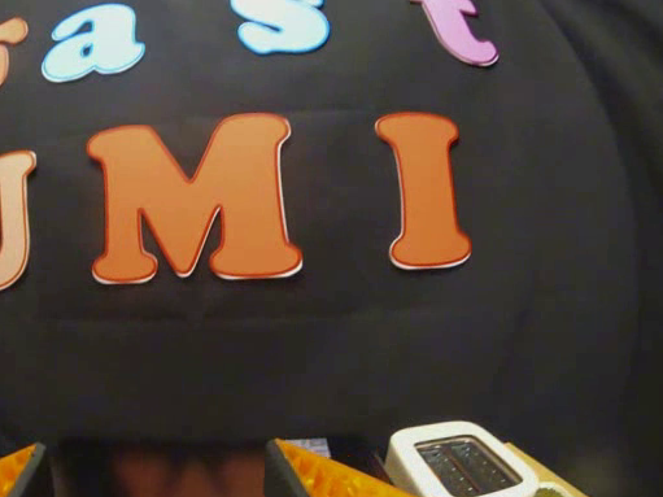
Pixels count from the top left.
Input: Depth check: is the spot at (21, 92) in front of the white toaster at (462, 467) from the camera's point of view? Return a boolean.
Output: False
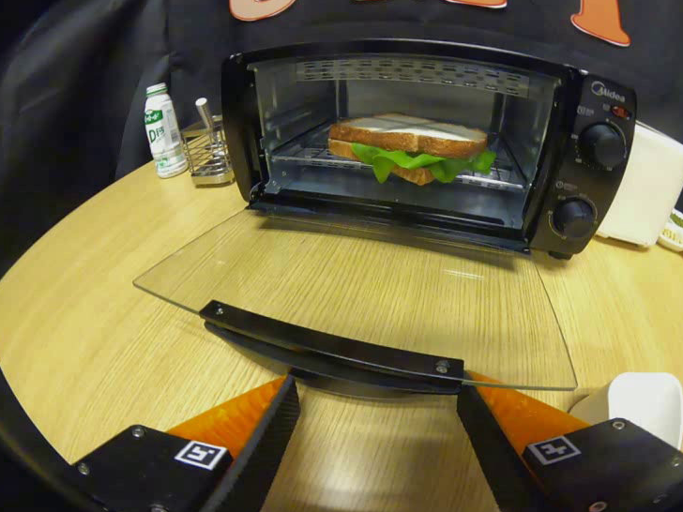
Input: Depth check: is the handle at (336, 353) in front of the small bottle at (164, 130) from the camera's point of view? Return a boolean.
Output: True
